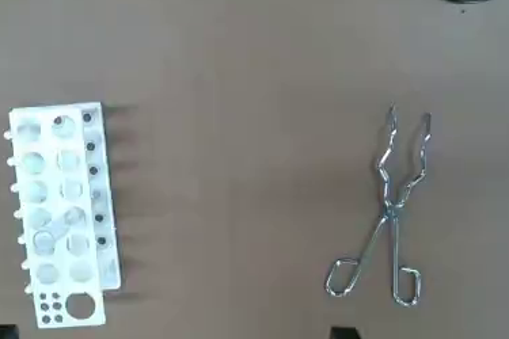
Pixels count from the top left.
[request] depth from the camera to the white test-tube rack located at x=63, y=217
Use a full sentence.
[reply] Looking through the camera, the white test-tube rack located at x=63, y=217 is about 20.4 in away.
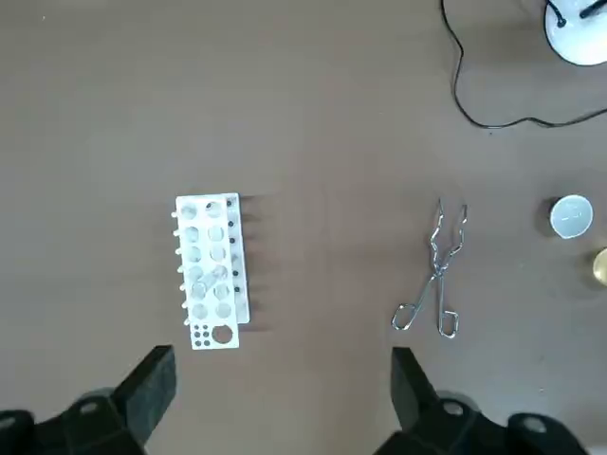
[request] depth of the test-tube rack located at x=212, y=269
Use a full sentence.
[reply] Looking through the camera, the test-tube rack located at x=212, y=269 is about 20.5 in away.
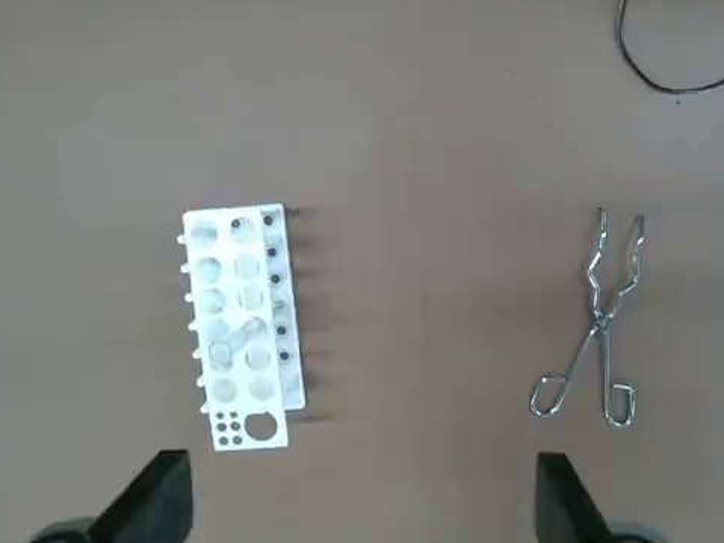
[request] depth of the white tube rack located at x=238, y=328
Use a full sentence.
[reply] Looking through the camera, the white tube rack located at x=238, y=328 is about 20.8 in away.
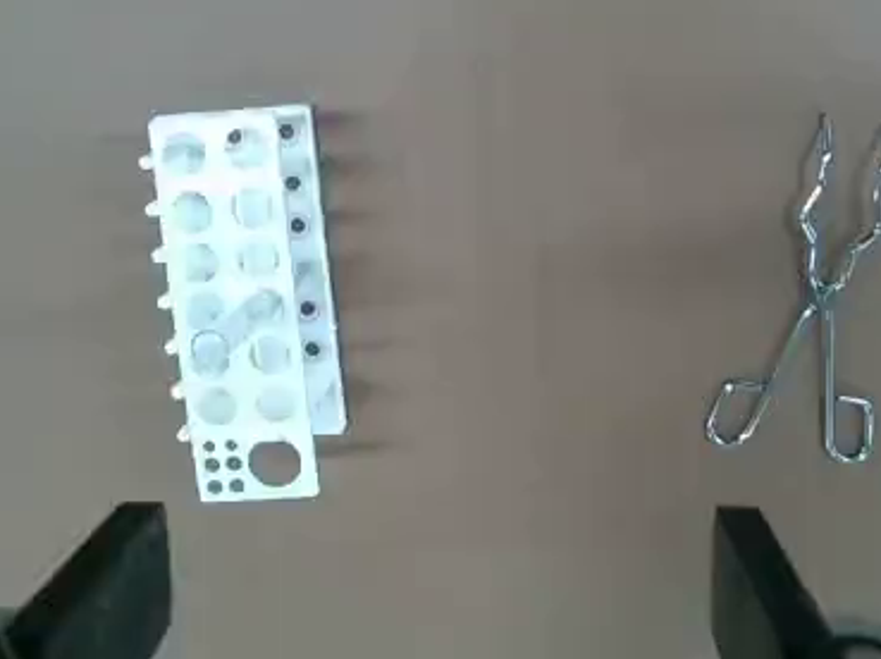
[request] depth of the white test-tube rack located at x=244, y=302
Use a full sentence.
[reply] Looking through the camera, the white test-tube rack located at x=244, y=302 is about 20.3 in away.
